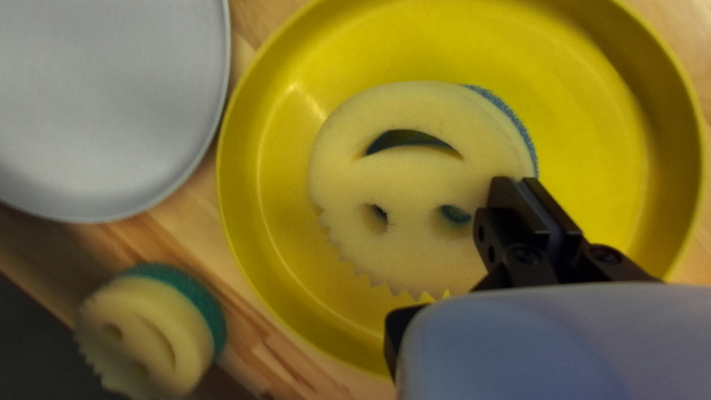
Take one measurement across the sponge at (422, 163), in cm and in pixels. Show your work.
Real size ≈ 9.3 cm
Opposite edges: (363, 273), (465, 85)
Apparent size = √((465 − 363)² + (273 − 85)²) = 214 px
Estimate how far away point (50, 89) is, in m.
0.25
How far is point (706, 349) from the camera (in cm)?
6.6
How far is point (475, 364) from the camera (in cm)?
6.7
